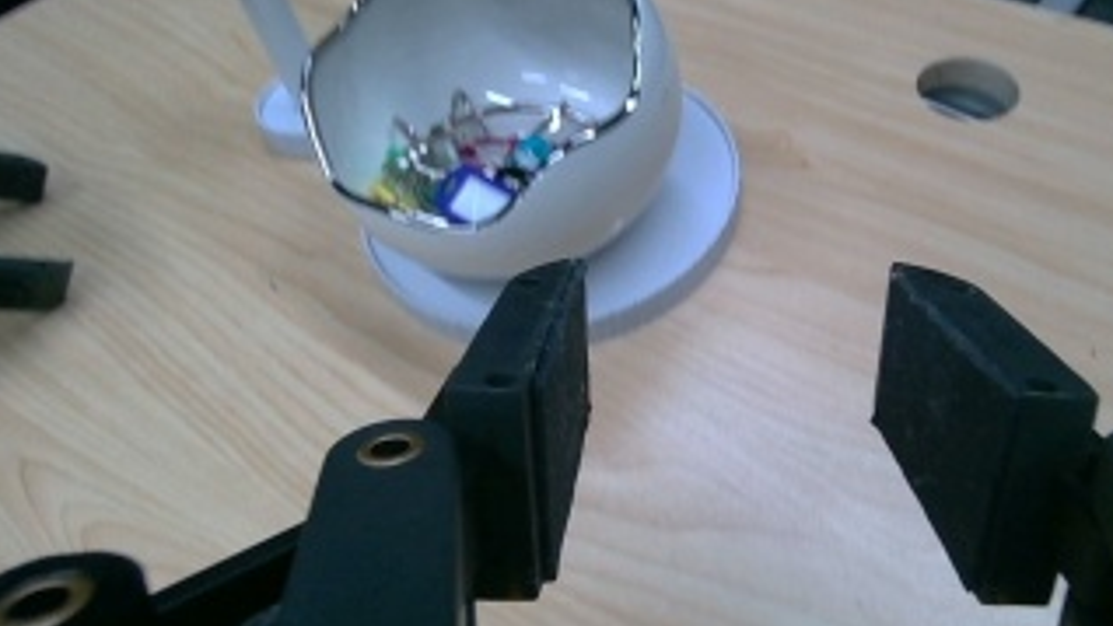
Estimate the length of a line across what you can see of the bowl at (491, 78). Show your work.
Real size ≈ 12.9 cm
Opposite edges: (321, 159), (666, 44)
Size in the image = √((666 − 321)² + (159 − 44)²) = 364 px
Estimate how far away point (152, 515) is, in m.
0.268
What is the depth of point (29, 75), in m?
0.437
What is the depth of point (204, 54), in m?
0.439
